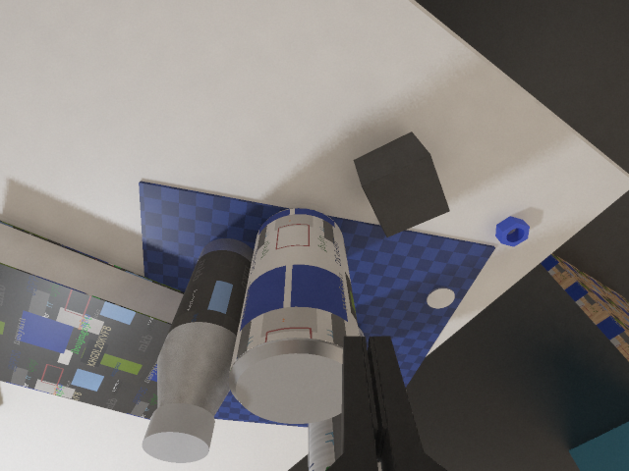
Is the block at 401,184 nearer the camera than the spot at pixel 606,275, or is it the reverse? Reply in plain English.
=> It's the block at 401,184.
which one is more distant the can at 294,320 or the coin at 440,297
Reply in plain English.
=> It would be the coin.
Out of the nut at 515,235 and the bottle at 199,354, which is closer in? Reply in plain English.
=> The bottle.
Report the depth value at the book at 80,325. Reply in plain English.
=> Approximately 10.2 inches.
